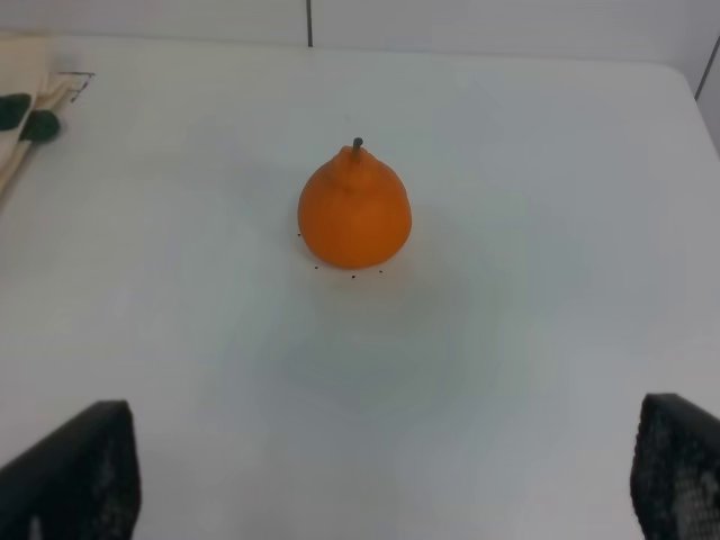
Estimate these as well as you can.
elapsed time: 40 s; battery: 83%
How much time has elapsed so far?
40 seconds have elapsed so far.

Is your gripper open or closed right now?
It's open.

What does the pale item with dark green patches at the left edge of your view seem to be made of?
Fabric, it seems.

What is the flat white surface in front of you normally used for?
It looks like a tabletop, which is normally used for putting things on.

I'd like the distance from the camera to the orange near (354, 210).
Maybe 0.442 metres.

